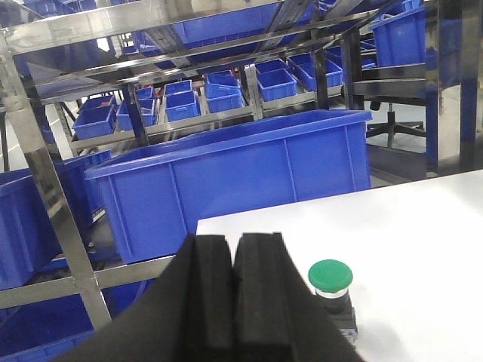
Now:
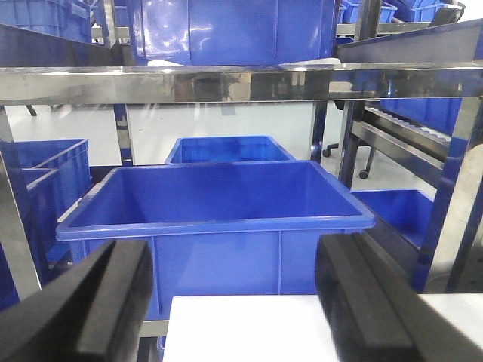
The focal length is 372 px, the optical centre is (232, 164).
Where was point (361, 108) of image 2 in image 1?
[359, 72]
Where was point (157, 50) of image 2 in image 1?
hidden
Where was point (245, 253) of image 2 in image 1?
[257, 167]
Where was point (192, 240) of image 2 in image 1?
[206, 161]
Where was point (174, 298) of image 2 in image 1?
[199, 220]
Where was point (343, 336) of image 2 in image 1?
on the gripper
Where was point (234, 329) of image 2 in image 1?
[256, 227]
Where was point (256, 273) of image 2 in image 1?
[272, 186]
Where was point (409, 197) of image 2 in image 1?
hidden
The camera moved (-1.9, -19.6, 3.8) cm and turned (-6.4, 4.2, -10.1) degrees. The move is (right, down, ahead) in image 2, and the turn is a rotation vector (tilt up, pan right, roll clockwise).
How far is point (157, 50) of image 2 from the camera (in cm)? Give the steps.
Same point in image 1: hidden, so can't triangulate
Estimated depth ≈ 82.2 cm
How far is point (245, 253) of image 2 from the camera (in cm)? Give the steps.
Same point in image 1: (257, 167)
Lens distortion: small
With the camera's turn undone = (257, 167) rotated by (6.4, -4.2, 10.1) degrees = (233, 128)
Disparity in y = 128 - 253 = -125 px
Pixels from centre = 128 - 164 = -36 px
Depth = (focal length · move down - pixels from centre · move ahead) / disparity = (372 · (-19.6) - (-36) · 3.8) / (-125) = (-7291.2 - (-136.8)) / (-125) = -7154.4 / (-125) = 57.2 cm
